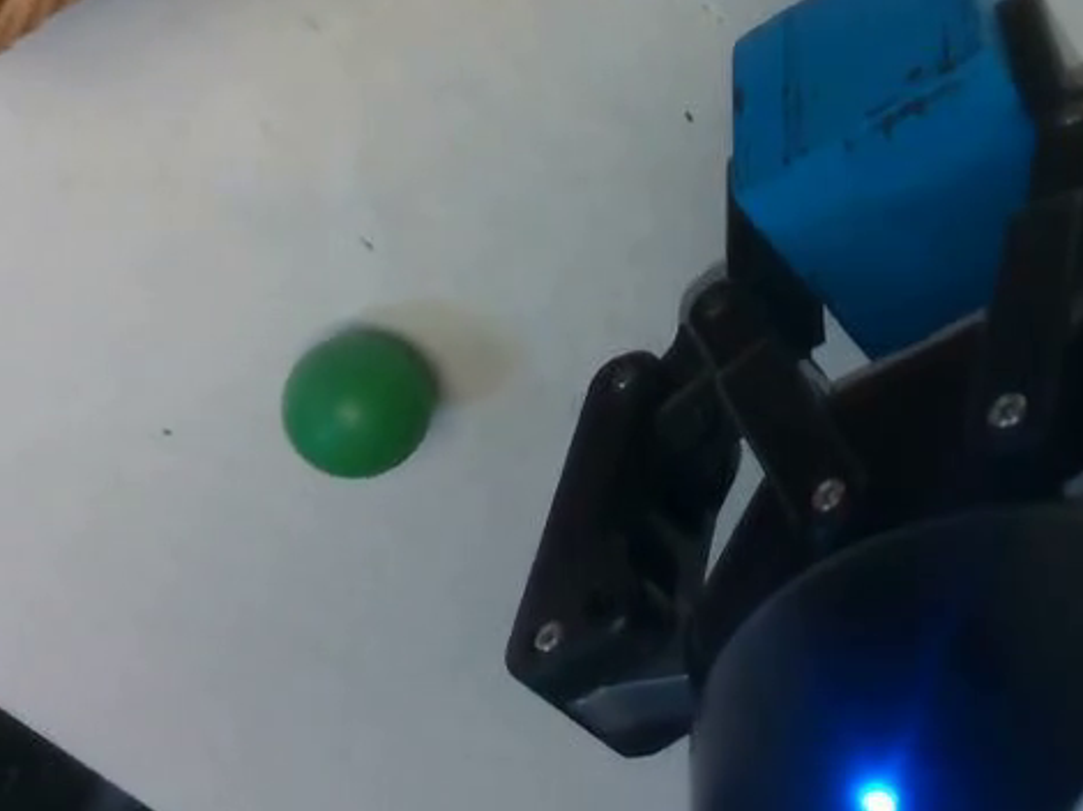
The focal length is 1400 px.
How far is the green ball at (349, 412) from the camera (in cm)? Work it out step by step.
Actual size ≈ 4.4 cm
Edge pixels: (304, 458), (413, 349)
Size in the image = √((413 − 304)² + (458 − 349)²) = 154 px
Distance = focal length × actual size / size in the image = 1400 × 4.4 / 154 = 40.0 cm
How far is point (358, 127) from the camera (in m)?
0.383
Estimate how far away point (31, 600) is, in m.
0.523
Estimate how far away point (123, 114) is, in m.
0.386
